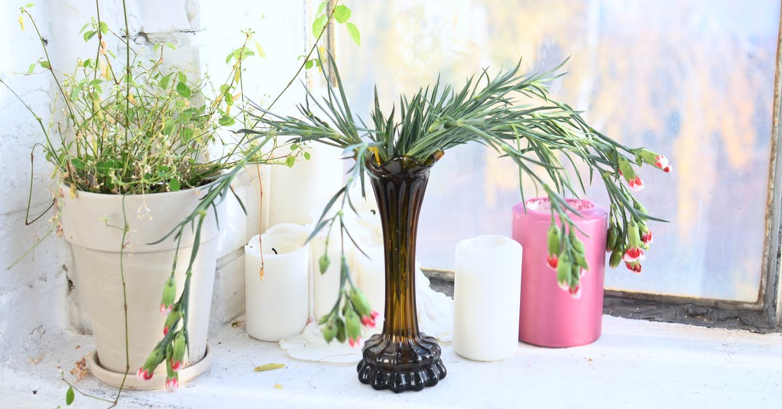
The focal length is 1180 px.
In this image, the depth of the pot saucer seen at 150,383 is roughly 1.10 meters.
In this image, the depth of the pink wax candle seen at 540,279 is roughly 1.17 meters.
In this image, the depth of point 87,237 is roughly 1.06 meters.
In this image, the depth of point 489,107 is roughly 1.09 meters.
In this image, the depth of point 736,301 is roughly 1.26 meters.
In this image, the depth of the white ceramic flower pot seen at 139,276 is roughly 1.07 meters.
